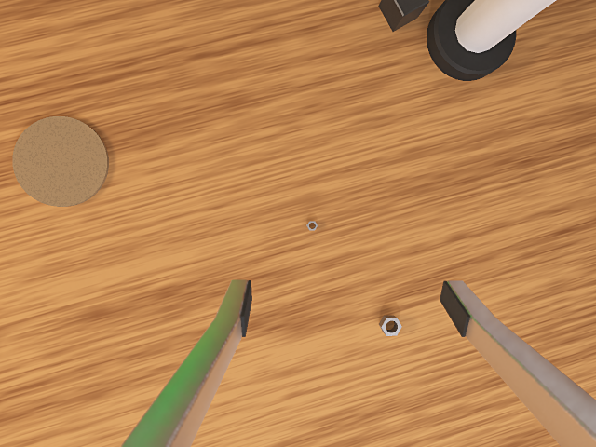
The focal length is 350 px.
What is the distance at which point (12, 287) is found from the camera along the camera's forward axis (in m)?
0.350

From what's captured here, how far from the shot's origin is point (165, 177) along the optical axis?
14.20 inches

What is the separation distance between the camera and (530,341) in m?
0.396

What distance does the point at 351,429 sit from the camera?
38.1 cm

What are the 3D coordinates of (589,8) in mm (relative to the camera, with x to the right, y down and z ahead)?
(326, -240, 396)

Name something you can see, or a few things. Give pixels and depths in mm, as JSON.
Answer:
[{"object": "nut", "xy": [396, 325], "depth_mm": 377}, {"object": "coaster", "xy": [60, 161], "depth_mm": 348}, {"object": "block", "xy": [401, 11], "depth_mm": 347}]

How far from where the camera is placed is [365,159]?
0.378 meters

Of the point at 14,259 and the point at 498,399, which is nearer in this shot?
the point at 14,259

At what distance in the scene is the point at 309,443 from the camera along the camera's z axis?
37.7cm

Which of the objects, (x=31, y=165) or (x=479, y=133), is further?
(x=479, y=133)

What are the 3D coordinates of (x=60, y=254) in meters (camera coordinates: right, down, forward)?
(-0.238, 0.031, 0.353)

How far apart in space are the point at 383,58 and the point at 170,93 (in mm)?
225

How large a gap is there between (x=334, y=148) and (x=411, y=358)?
241 millimetres

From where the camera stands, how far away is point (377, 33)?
1.235 ft

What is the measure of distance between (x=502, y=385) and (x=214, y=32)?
0.490 m

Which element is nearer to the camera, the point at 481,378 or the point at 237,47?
the point at 237,47

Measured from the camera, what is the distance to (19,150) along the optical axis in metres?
0.345

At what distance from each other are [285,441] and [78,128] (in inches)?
15.11
